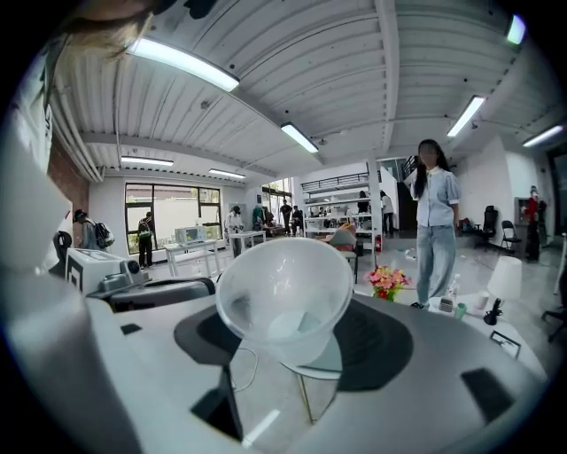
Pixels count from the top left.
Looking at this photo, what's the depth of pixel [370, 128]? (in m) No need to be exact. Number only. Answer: 2.3
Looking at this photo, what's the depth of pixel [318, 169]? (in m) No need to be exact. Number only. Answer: 4.3
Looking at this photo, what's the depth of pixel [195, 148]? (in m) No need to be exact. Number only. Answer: 2.6
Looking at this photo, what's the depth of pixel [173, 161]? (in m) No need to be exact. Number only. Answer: 2.4
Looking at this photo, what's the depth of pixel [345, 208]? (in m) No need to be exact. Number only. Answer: 3.5
